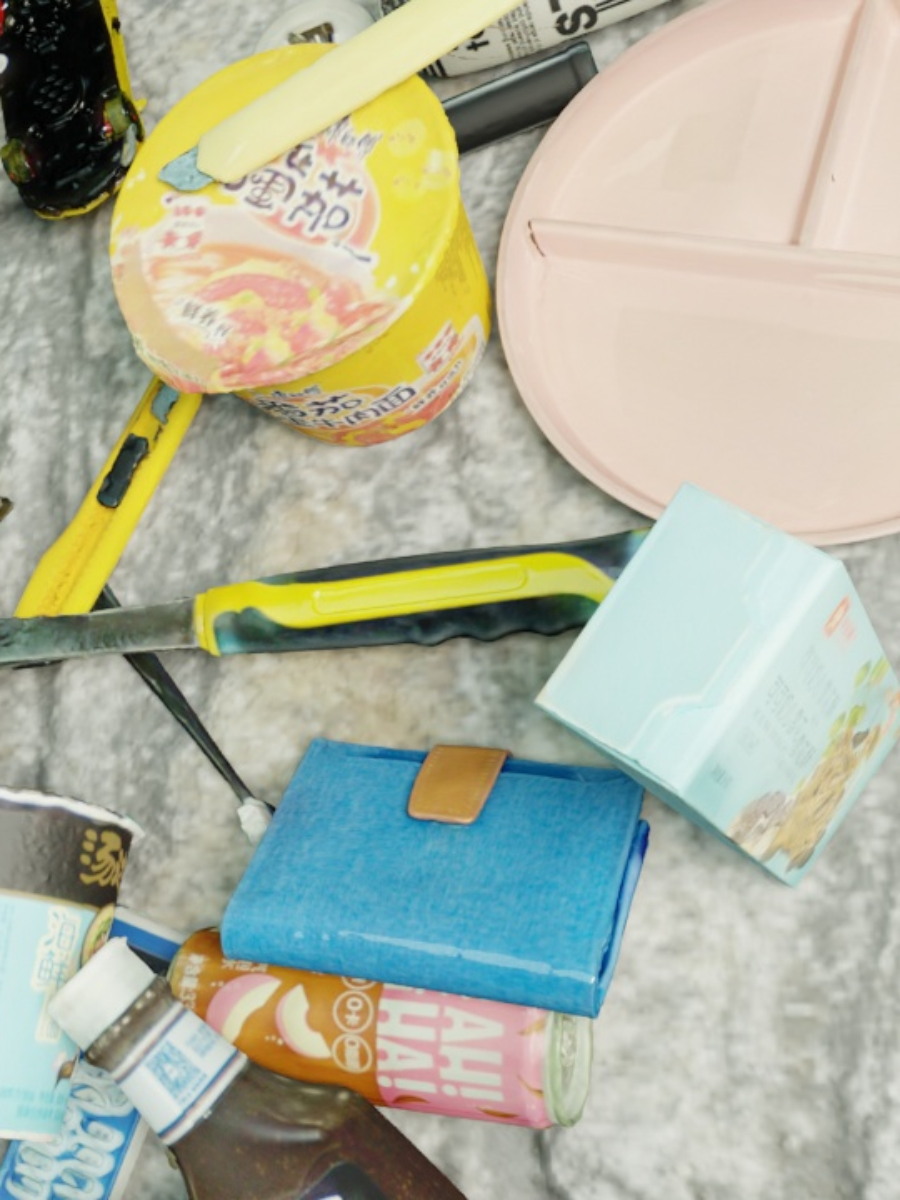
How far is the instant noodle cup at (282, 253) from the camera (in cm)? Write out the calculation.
Edges: (315, 45), (315, 438)
Physical size across the view ≈ 15.5 cm
Size in pixels = 438 - 45 = 393 px
Focal length ≈ 1530 px
Distance from the camera = focal length × physical size / size in pixels = 1530 × 15.5 / 393 = 60.3 cm
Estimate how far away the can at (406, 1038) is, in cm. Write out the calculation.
Edges: (167, 978), (590, 1081)
Physical size across the view ≈ 15.6 cm
Size in pixels = √((590 - 167)² + (1081 - 978)²) = 435 px
Distance from the camera = focal length × physical size / size in pixels = 1530 × 15.6 / 435 = 54.9 cm
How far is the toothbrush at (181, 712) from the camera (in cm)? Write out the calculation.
Edges: (103, 586), (266, 829)
Physical size across the view ≈ 12.3 cm
Size in pixels = √((266 - 103)² + (829 - 586)²) = 293 px
Distance from the camera = focal length × physical size / size in pixels = 1530 × 12.3 / 293 = 64.2 cm
